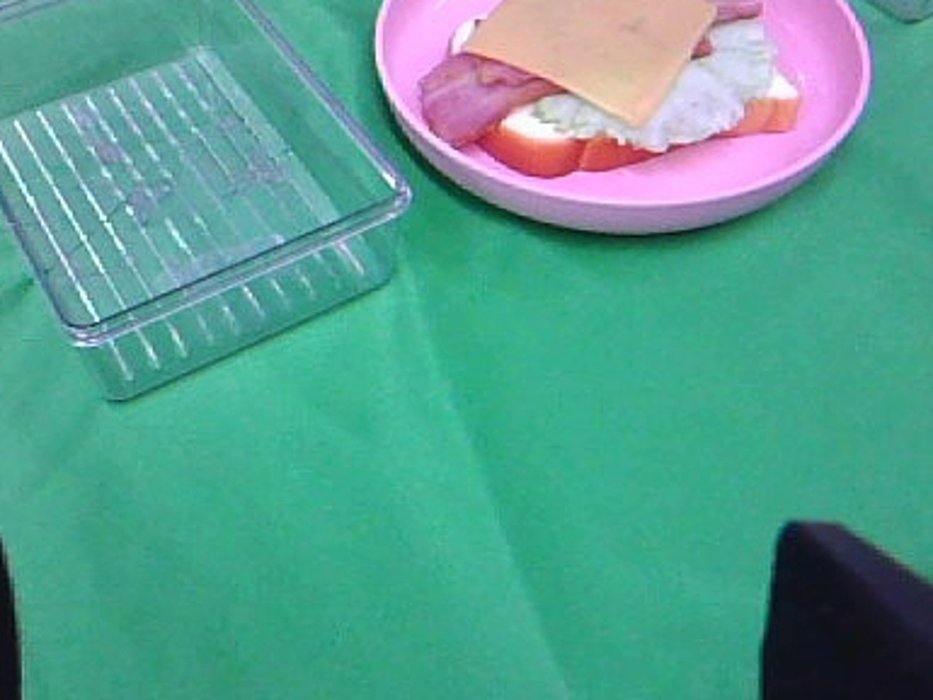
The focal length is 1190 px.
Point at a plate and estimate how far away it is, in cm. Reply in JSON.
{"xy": [706, 182], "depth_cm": 49.8}
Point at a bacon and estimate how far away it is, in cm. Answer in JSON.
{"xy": [473, 90], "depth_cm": 50.9}
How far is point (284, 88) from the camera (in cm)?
50.6
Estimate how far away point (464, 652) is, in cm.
37.3
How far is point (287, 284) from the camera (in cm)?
43.8
